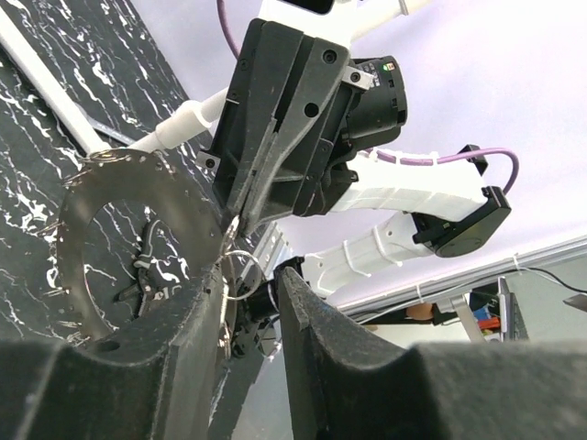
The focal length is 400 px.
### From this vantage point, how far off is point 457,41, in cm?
About 73.7 cm

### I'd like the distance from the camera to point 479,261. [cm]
About 90.9 cm

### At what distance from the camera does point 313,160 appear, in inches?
About 9.7 in

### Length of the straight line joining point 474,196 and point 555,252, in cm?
About 50.4 cm

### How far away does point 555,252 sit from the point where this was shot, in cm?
About 83.8 cm

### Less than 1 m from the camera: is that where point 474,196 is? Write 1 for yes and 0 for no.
1

